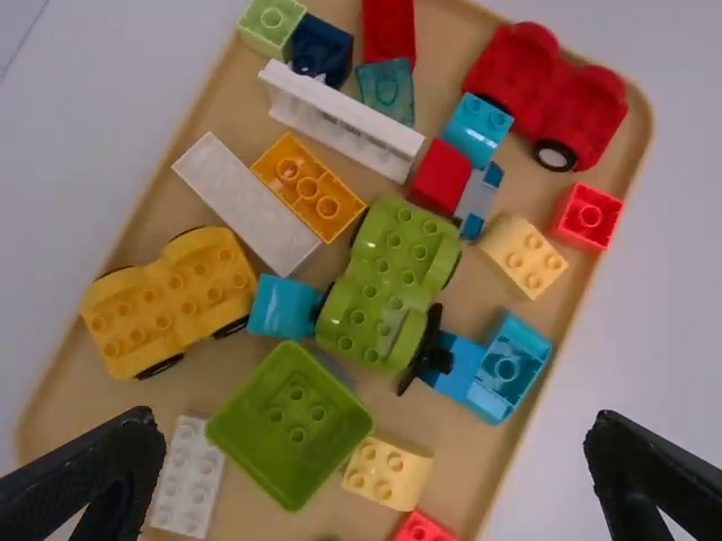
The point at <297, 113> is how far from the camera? ~27.0 cm.
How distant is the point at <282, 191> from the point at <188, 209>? ~6.3 cm.
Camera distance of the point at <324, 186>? ~26.0 cm.
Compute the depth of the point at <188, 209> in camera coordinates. ~27.5 cm.
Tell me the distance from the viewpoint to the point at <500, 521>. ~26.4 cm.
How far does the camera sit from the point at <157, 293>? ~24.9 cm.
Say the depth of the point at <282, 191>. ~26.3 cm.
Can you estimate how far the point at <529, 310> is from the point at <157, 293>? ~22.2 cm.
